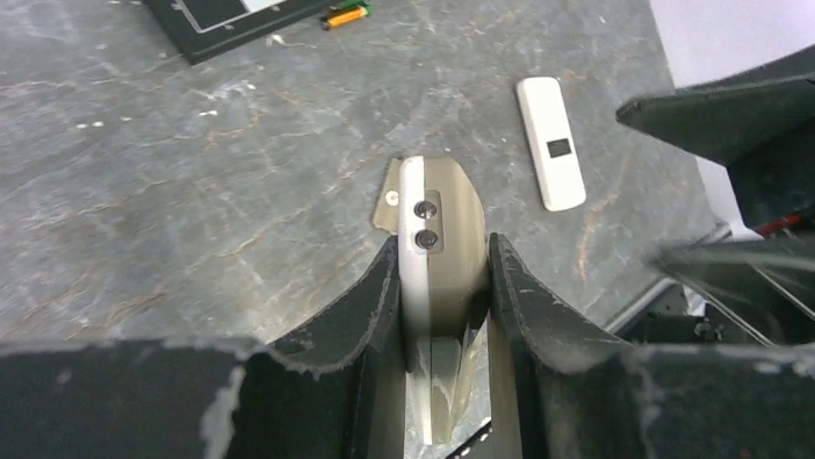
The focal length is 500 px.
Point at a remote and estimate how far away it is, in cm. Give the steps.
Location: (539, 90)
Endpoints: (535, 77), (567, 208)
Size in the image = √((567 - 535)² + (208 - 77)²) = 135 px
True size ≈ 13.4 cm
Depth = focal length · true size / size in the image = 500 · 13.4 / 135 = 49.6 cm
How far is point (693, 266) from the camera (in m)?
0.18
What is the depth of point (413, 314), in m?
0.10
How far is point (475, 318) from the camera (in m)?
0.11
